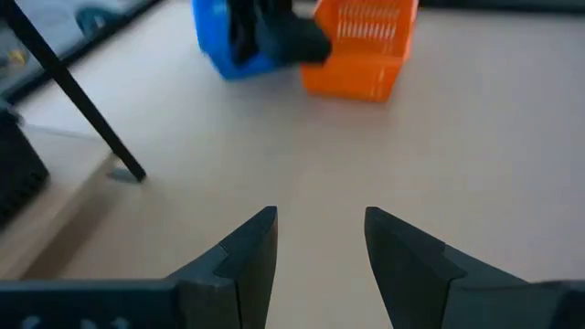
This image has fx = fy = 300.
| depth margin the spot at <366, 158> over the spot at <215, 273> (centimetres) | 20.4 |
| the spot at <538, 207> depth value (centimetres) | 21.8 |
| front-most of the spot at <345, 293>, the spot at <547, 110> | spot at <345, 293> |
